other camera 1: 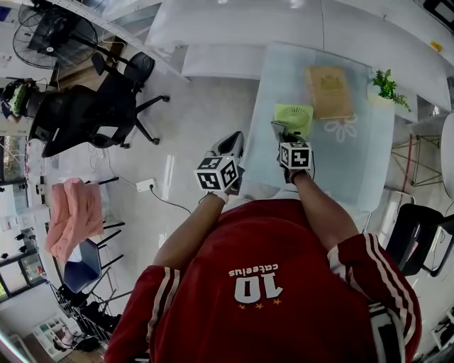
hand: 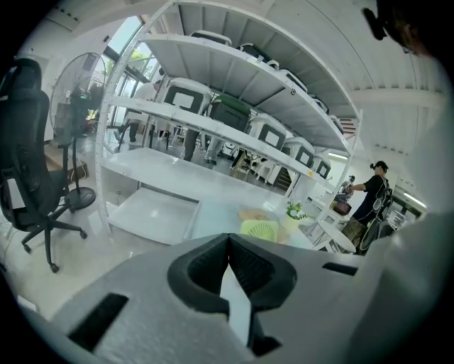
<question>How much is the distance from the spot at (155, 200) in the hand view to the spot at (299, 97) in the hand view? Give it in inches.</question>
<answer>60.2</answer>
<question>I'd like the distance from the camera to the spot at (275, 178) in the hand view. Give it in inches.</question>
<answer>137.4</answer>
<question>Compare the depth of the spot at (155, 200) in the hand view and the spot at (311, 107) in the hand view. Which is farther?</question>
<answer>spot at (155, 200) in the hand view</answer>
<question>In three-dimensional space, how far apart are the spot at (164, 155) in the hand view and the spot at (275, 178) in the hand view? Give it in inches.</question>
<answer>134.7</answer>
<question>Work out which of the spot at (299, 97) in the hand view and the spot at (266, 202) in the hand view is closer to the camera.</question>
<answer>spot at (299, 97) in the hand view</answer>
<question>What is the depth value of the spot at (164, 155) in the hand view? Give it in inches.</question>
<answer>39.4</answer>
